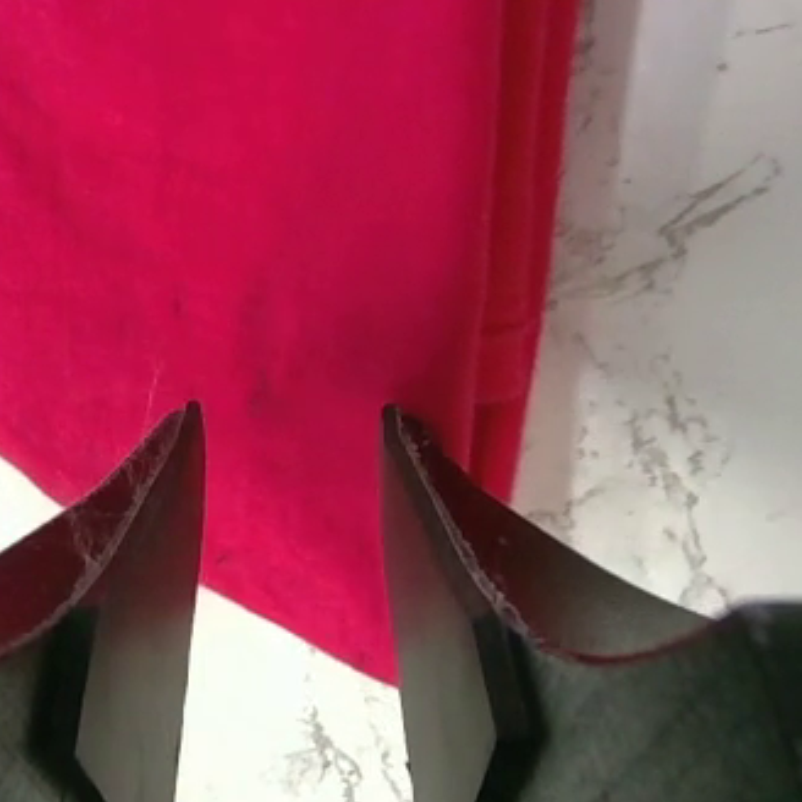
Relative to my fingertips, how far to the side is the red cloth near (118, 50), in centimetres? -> Approximately 3 centimetres to the left.
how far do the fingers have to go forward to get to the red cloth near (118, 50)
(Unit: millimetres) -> Around 58 millimetres forward.
